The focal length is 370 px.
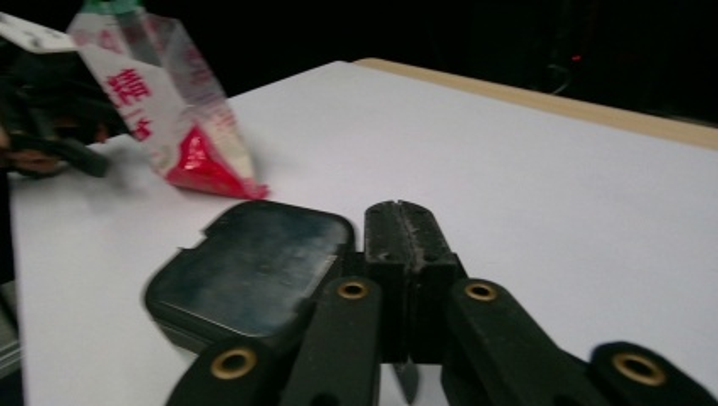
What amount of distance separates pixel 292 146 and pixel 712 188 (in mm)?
382

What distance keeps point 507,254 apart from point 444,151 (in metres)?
0.150

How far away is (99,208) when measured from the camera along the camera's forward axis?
364mm

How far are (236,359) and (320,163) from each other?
336mm

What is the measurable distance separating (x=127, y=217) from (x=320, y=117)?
0.253 meters

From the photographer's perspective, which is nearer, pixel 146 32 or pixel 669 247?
pixel 669 247

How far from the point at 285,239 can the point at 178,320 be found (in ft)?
0.168

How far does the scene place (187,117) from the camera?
0.317m

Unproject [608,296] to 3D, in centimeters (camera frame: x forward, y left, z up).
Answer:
(21.8, -14.9, -5.6)

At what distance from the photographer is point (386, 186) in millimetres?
338

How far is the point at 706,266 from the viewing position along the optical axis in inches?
8.92

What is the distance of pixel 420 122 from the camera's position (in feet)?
1.429

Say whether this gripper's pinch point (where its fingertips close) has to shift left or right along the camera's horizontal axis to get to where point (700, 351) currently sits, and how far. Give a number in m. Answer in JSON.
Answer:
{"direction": "right", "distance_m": 0.165}

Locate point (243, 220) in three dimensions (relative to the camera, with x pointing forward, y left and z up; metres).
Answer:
(0.175, 0.055, -0.009)

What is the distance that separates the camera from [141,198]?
36.8cm

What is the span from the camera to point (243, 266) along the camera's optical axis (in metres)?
0.149

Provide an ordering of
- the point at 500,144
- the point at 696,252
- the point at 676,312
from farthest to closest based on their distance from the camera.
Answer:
1. the point at 500,144
2. the point at 696,252
3. the point at 676,312

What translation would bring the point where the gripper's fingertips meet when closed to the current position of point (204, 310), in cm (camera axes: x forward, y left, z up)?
(2.1, 6.5, -3.3)

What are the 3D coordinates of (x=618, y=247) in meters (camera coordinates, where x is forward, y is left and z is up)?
(0.247, -0.176, -0.031)

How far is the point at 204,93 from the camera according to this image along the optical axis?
1.086 ft

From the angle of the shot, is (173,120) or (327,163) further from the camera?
(327,163)

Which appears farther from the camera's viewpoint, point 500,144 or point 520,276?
point 500,144

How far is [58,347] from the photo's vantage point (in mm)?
235

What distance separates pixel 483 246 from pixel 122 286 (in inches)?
10.48

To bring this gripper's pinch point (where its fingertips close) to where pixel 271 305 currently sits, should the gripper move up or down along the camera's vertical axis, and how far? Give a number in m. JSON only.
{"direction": "down", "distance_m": 0.031}

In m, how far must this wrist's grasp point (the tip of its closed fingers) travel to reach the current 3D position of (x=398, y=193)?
0.216

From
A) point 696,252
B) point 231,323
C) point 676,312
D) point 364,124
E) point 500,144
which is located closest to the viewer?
point 231,323
